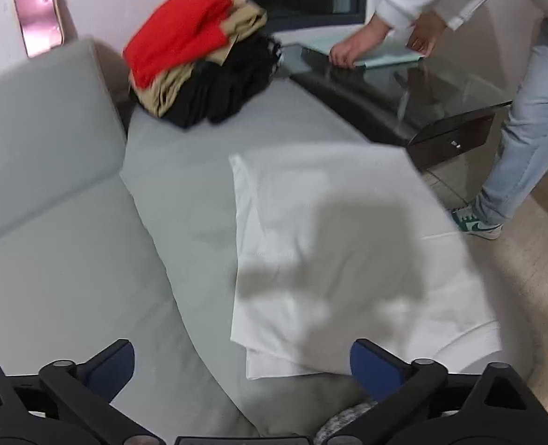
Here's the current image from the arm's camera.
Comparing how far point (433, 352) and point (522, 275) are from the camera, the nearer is point (433, 352).
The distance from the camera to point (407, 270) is 11.8 in.
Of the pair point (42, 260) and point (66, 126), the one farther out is point (66, 126).
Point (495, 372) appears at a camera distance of 3.0 in.
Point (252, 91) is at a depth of 20.1 in.
